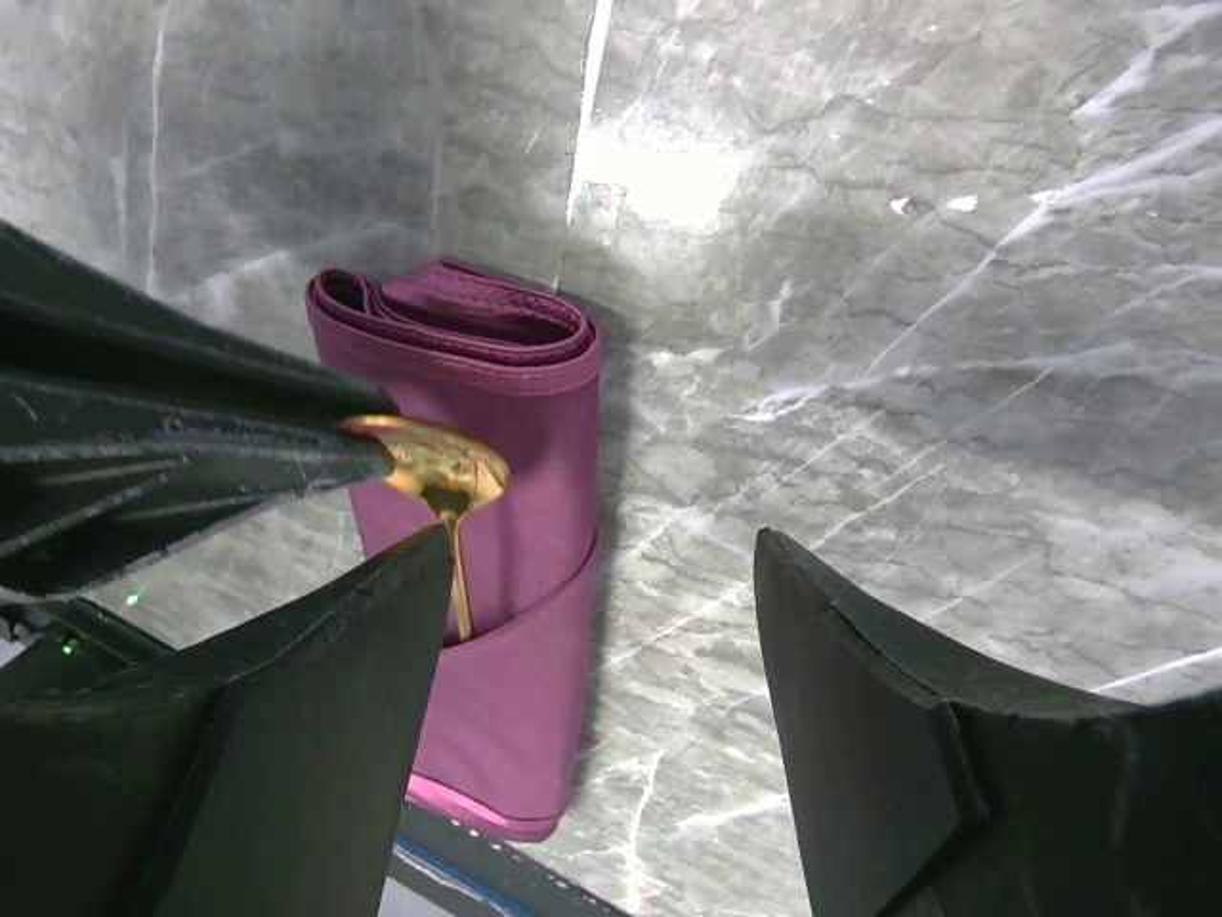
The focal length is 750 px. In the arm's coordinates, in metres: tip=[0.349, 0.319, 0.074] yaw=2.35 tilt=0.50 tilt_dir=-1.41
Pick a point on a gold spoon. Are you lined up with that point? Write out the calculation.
Gold spoon: pixel (447, 469)
Spot straight below the gripper: (696, 414)
Offset right in the image ≈ -0.044 m
Offset up in the image ≈ 0.000 m
Image right, in the arm's axes = (cos(yaw), sin(yaw)) = (cos(2.35), sin(2.35)) = (-0.703, 0.711)
Image up, in the arm's axes = (-sin(yaw), cos(yaw)) = (-0.711, -0.703)
Move = offset right × image right + offset up × image up = -0.044 × (-0.703, 0.711) + 0.000 × (-0.711, -0.703) = (0.031, -0.031) m
Target = tip + move = (0.349, 0.319) + (0.031, -0.031) = (0.380, 0.288) m
Length of the move = √(0.031² + (-0.031)²) = 0.044 m
Lined up (within 0.02 m)? 0.044 ≥ 0.02, so no
